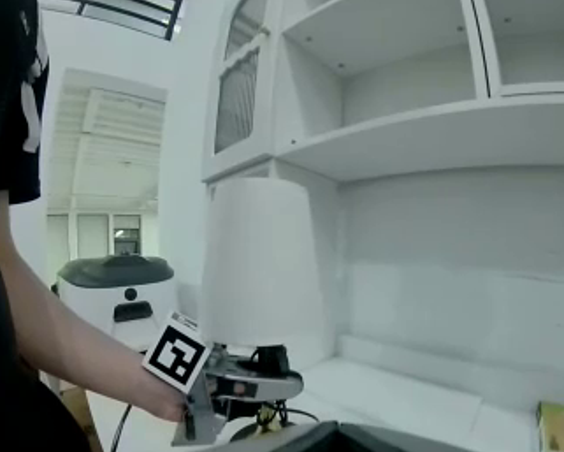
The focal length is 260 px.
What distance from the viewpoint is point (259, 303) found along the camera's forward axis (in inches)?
10.51

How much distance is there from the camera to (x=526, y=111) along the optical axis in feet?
0.83

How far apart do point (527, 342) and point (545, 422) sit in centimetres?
16.9

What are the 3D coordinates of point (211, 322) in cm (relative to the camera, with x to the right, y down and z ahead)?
(-7.9, 10.1, 28.1)

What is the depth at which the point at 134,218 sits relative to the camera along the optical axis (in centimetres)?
430.1

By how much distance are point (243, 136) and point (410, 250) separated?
0.47 m

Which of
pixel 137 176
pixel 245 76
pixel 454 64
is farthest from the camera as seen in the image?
pixel 137 176

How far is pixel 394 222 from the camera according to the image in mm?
611

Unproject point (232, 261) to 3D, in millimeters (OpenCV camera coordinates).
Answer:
(-51, 35, 281)

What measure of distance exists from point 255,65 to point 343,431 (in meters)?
0.74

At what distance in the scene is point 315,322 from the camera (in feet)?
0.94

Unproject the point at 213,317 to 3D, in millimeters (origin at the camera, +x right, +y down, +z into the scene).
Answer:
(-77, 95, 280)

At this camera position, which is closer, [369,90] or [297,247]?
[297,247]

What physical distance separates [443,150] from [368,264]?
13.24 inches

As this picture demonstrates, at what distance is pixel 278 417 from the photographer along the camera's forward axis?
0.30m

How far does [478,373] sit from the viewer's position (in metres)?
0.39

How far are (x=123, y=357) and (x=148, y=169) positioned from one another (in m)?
3.75

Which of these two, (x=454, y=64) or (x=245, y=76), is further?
(x=245, y=76)

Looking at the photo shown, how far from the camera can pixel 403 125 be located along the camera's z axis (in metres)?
0.38

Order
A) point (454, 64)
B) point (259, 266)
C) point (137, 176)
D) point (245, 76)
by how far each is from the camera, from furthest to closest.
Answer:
point (137, 176)
point (245, 76)
point (454, 64)
point (259, 266)

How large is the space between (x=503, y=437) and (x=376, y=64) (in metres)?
0.90

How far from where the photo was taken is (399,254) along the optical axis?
1.934 feet

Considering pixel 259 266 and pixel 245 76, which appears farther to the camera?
pixel 245 76
